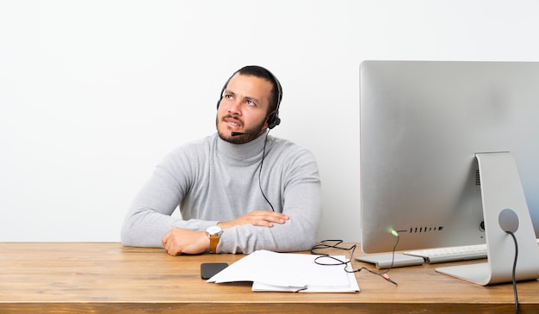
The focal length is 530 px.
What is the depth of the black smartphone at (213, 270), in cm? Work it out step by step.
Opposite edges: (200, 266), (228, 265)
Real span across the line of sight ~ 6.7 cm
Span in pixels = sqrt((228 - 200)**2 + (266 - 265)**2) = 28 px
Distance = focal length * real span / span in pixels = 530 * 6.7 / 28 = 126.8 cm
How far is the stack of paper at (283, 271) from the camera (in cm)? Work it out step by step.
Opposite edges: (207, 280), (357, 284)
Real span across the line of sight ~ 33.5 cm
Span in pixels = sqrt((357 - 207)**2 + (284 - 280)**2) = 150 px
Distance = focal length * real span / span in pixels = 530 * 33.5 / 150 = 118.4 cm
